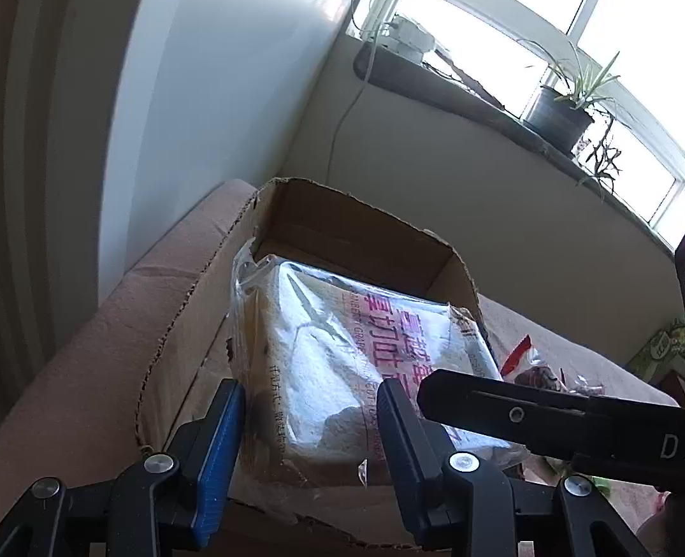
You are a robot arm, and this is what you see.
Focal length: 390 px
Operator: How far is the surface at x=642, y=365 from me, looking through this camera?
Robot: 94.7 cm.
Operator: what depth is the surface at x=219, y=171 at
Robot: 38.8 cm.
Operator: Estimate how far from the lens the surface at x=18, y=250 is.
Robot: 18.8 cm.
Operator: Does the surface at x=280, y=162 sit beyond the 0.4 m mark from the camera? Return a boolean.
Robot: True
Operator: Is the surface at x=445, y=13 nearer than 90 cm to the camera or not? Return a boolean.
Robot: False
